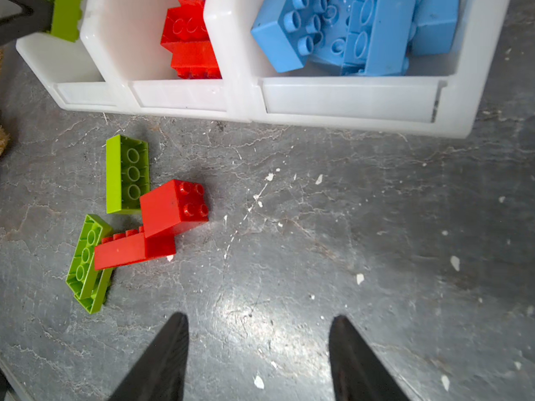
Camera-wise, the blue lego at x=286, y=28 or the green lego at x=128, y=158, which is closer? blue lego
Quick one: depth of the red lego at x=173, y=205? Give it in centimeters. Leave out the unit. 20.7
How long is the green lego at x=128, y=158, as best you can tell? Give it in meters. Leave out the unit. 0.065
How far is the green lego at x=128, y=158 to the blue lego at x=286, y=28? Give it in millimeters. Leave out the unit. 187
